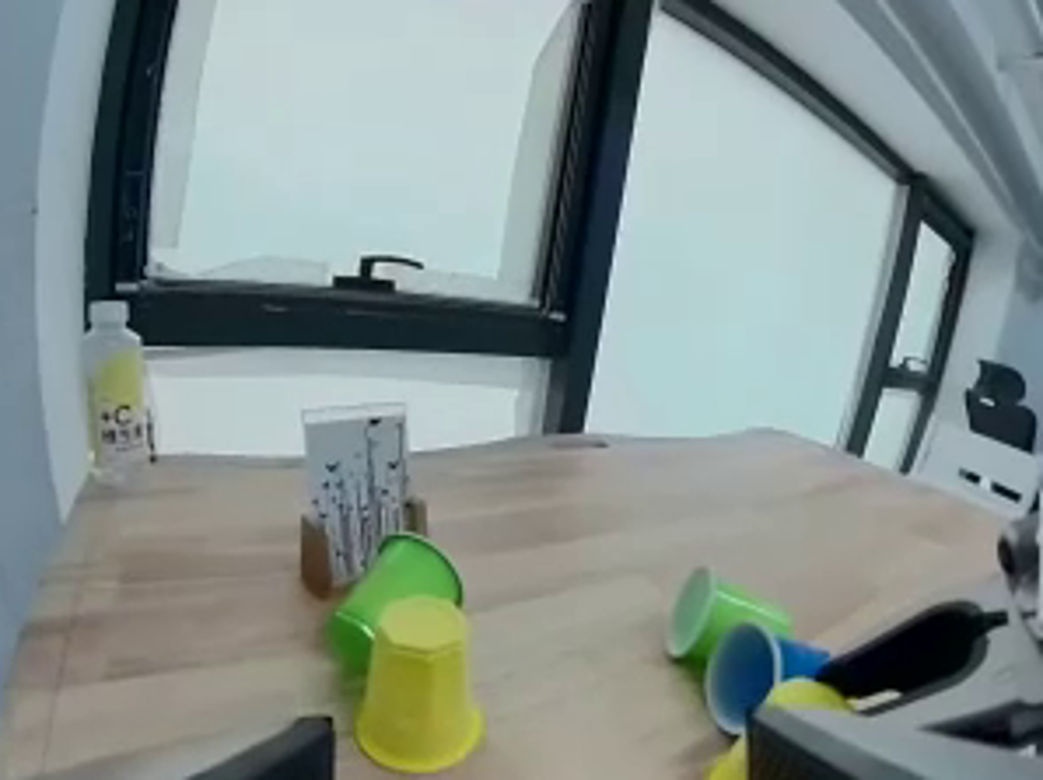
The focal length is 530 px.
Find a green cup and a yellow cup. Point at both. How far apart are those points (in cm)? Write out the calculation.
Green cup: pixel (407, 564), depth ≈ 34.5 cm
Yellow cup: pixel (418, 715), depth ≈ 25.3 cm
Difference in the image plane ≈ 6.5 cm
Depth difference = 34.5 − 25.3 = 9.2 cm
Straight-line distance = √(difference in the image plane² + depth difference²) = √(6.5² + 9.2²) = 11.3 cm
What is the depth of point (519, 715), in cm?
30.9
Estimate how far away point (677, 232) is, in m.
1.253
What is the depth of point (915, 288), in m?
2.128
